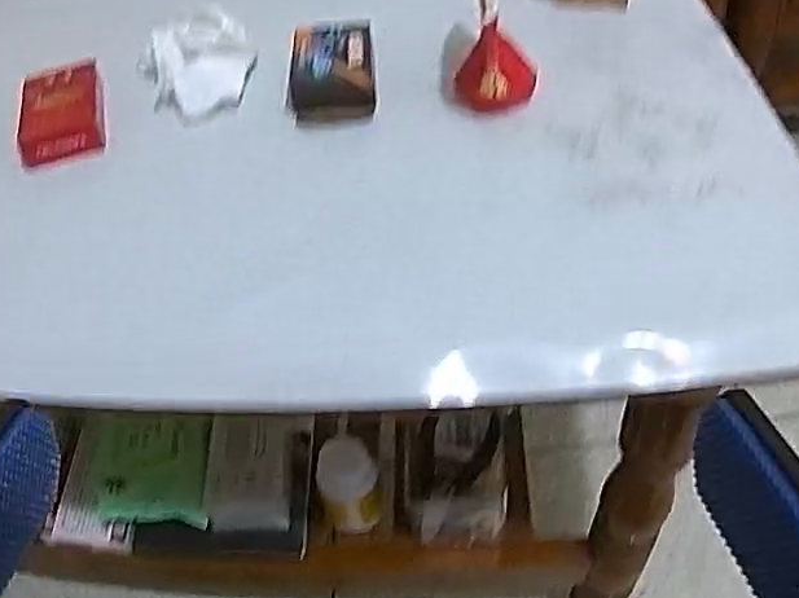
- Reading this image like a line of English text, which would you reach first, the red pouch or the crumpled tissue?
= the crumpled tissue
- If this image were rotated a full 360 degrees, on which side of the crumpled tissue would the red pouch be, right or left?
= right
